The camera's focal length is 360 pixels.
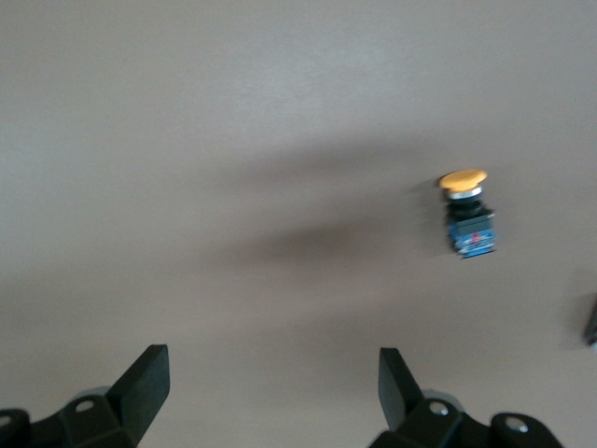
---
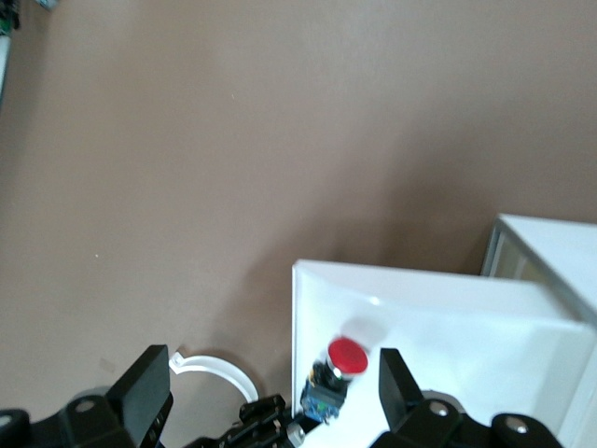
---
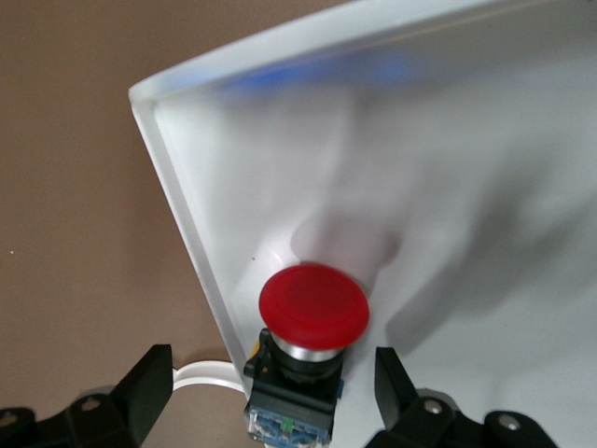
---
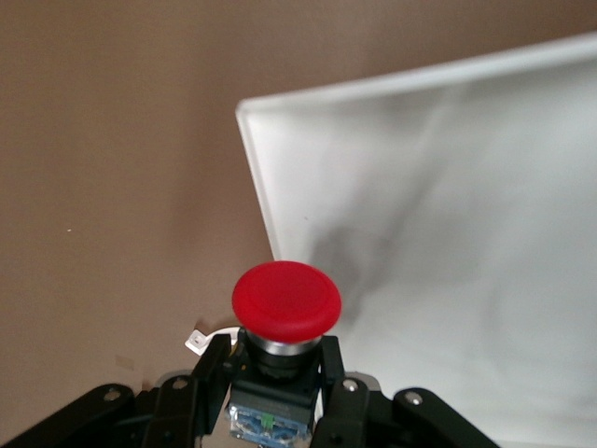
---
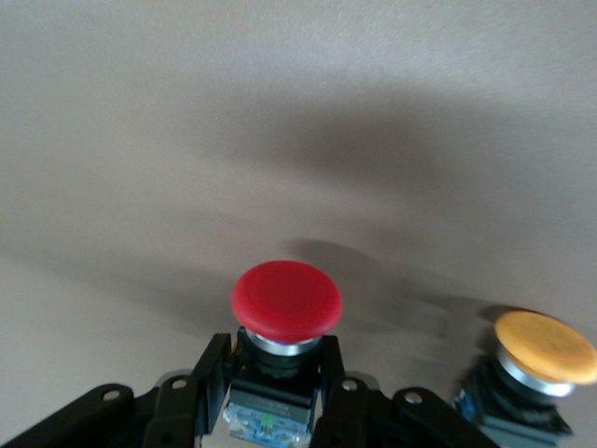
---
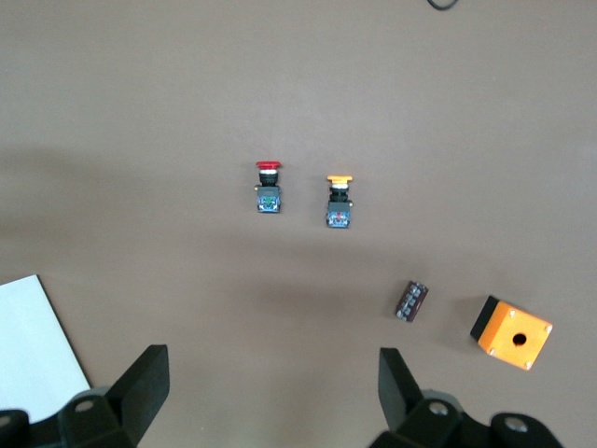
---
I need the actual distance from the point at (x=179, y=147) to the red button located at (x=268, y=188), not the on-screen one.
16.2 centimeters

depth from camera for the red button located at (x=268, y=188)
55.4 centimeters

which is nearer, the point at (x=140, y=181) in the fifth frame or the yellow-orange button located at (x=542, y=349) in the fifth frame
the yellow-orange button located at (x=542, y=349) in the fifth frame

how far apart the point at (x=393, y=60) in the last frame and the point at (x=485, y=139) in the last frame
18.8 centimeters

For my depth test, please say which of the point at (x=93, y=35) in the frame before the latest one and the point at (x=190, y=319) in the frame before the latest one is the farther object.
the point at (x=190, y=319) in the frame before the latest one

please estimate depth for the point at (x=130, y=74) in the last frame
56.5 centimeters

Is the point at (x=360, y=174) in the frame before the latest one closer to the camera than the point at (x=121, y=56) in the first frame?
yes

